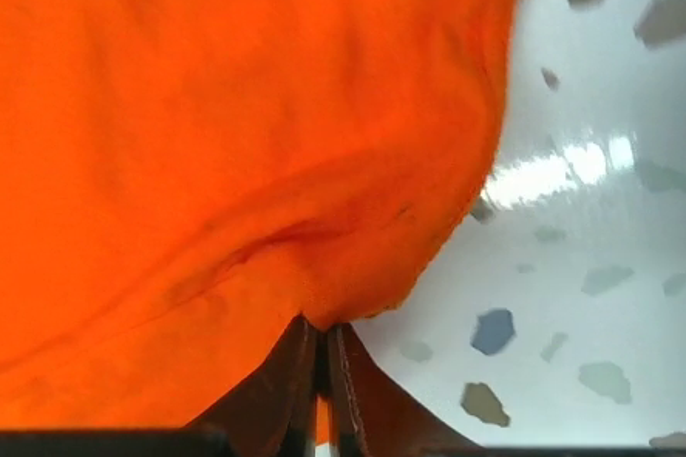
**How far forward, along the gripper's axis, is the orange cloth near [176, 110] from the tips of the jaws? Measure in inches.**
approximately 2.1 inches

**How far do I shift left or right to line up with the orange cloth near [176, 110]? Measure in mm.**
40 millimetres left

